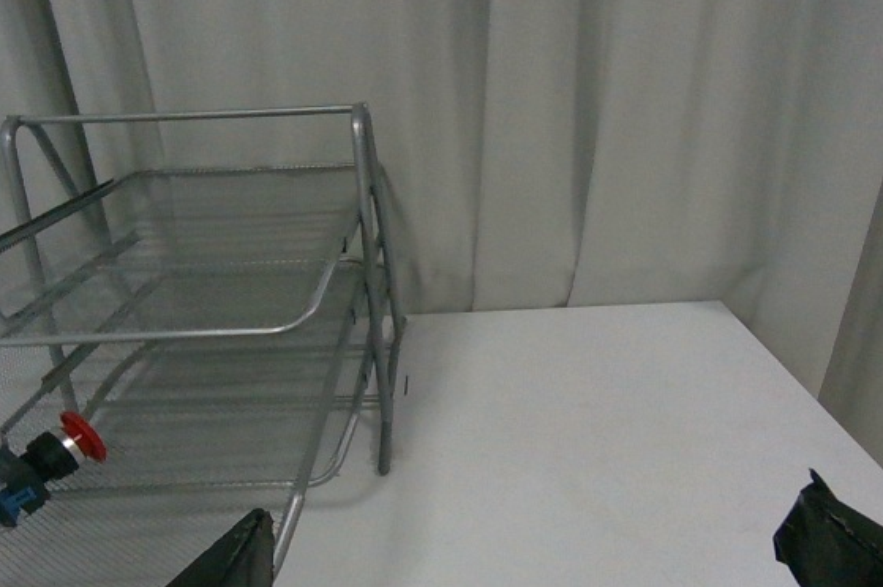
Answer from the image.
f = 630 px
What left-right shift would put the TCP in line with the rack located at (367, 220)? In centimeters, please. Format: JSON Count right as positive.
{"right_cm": -7.4}

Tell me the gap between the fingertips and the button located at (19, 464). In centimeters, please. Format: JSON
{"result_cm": 36.3}

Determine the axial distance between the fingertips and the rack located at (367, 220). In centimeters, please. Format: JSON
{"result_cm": 38.8}

